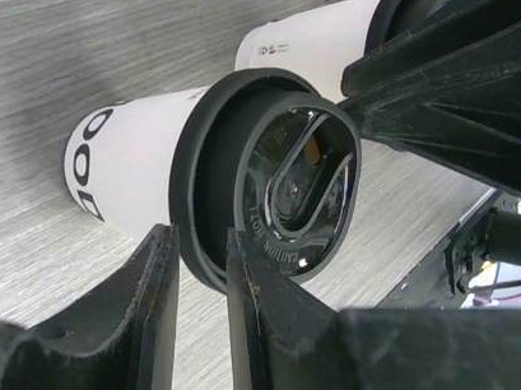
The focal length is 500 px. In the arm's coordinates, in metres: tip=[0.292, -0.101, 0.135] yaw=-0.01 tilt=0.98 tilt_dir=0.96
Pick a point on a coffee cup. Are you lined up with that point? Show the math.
Coffee cup: at (251, 154)
Going straight down, the gripper lands at: (37, 187)
Gap right in the picture ≈ 0.027 m
Gap up in the picture ≈ 0.022 m
Picture right, in the arm's axes = (cos(yaw), sin(yaw)) = (cos(-0.01), sin(-0.01)) = (1.000, -0.010)
Picture up, in the arm's axes = (-sin(yaw), cos(yaw)) = (0.010, 1.000)
Move = gap right × picture right + gap up × picture up = 0.027 × (1.000, -0.010) + 0.022 × (0.010, 1.000) = (0.027, 0.022) m
Target = tip + move = (0.292, -0.101) + (0.027, 0.022) = (0.319, -0.079) m
Length of the move = √(0.027² + 0.022²) = 0.035 m
Lined up (within 0.02 m)? 0.035 ≥ 0.02, so no
